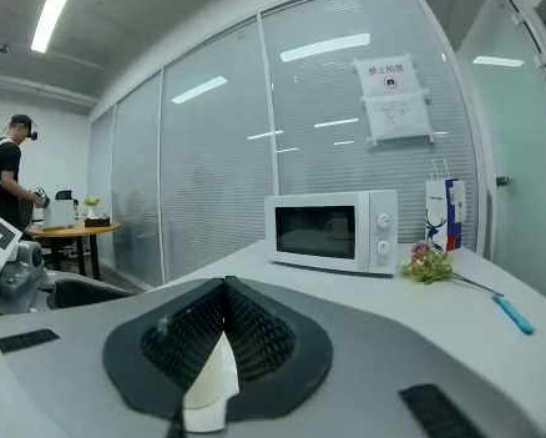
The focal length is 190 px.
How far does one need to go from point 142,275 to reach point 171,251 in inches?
26.60

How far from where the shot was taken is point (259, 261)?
75.9 cm

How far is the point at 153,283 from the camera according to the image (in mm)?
1681

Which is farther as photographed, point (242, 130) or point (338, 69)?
point (242, 130)

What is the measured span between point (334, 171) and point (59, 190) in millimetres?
3819

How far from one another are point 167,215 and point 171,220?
0.064 m

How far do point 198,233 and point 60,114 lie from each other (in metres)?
3.549

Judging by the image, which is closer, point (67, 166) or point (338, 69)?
point (338, 69)

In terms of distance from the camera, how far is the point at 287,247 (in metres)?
0.683

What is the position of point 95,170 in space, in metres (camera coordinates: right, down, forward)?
(-2.721, -0.672, 2.033)

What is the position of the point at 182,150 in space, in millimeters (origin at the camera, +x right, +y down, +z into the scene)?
(-708, -540, 1311)

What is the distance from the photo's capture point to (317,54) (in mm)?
879

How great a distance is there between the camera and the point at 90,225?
4.159 ft

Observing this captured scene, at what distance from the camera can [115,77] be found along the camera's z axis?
162.7 cm

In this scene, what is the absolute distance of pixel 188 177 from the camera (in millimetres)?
1316

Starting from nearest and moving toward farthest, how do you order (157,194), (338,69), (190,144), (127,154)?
(338,69) → (190,144) → (157,194) → (127,154)

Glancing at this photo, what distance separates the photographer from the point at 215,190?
48.93 inches

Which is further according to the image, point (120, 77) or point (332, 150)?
point (120, 77)

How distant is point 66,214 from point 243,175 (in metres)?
1.712

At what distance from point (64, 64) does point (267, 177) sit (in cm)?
398.5

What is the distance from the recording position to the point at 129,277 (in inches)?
73.96

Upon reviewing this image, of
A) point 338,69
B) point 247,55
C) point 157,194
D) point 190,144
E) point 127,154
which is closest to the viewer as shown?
point 338,69

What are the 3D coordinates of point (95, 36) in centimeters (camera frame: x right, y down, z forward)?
(-247.2, -265.6, 115.8)
